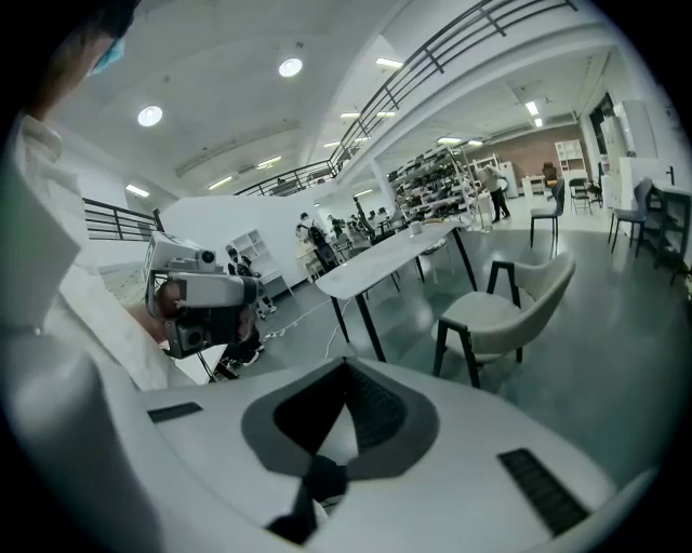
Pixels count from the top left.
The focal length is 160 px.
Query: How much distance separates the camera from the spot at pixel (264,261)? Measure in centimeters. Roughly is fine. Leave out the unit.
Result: 375
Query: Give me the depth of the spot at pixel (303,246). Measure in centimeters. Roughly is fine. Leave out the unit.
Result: 413
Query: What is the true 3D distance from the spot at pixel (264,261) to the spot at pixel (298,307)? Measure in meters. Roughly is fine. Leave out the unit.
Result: 1.68
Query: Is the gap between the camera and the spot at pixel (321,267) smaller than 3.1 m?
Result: no
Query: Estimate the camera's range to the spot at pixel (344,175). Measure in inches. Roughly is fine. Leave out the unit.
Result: 195
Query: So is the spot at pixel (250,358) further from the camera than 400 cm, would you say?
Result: no
